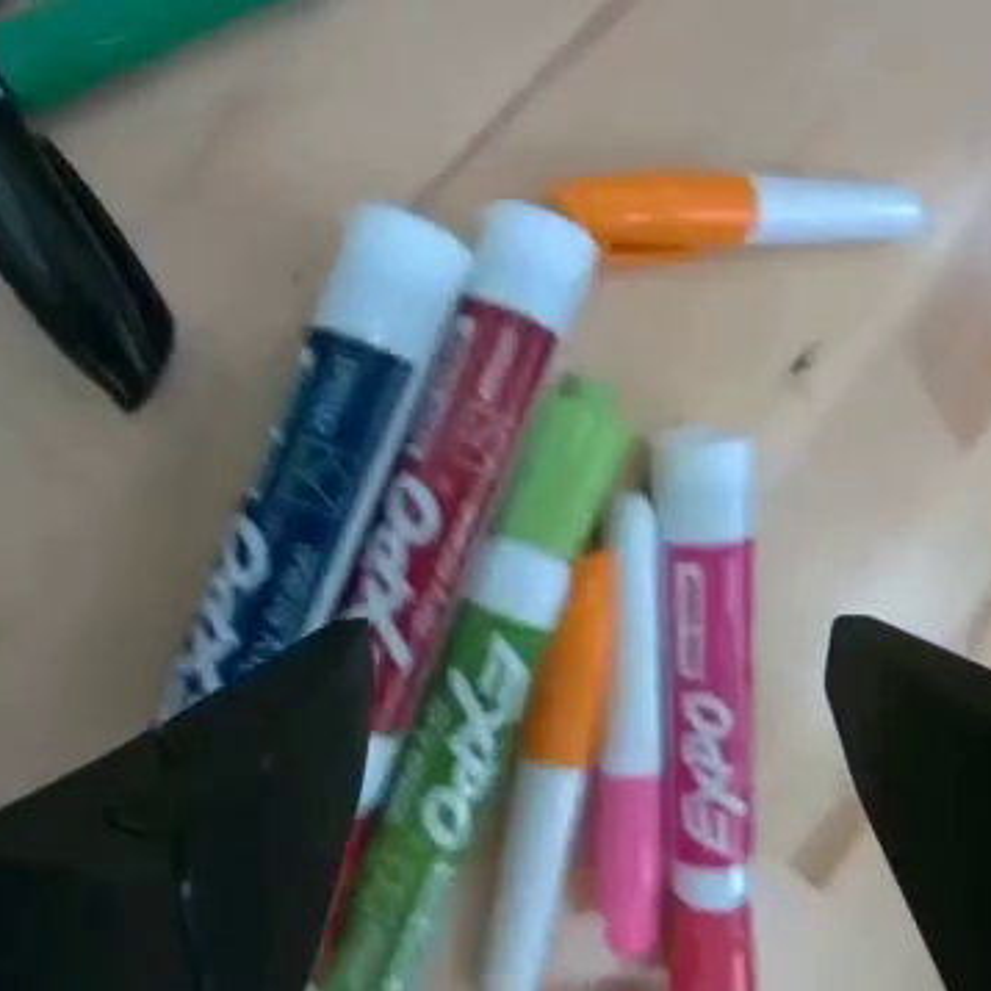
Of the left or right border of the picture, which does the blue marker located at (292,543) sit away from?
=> right
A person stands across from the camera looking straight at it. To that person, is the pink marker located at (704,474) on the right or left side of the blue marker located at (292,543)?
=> left
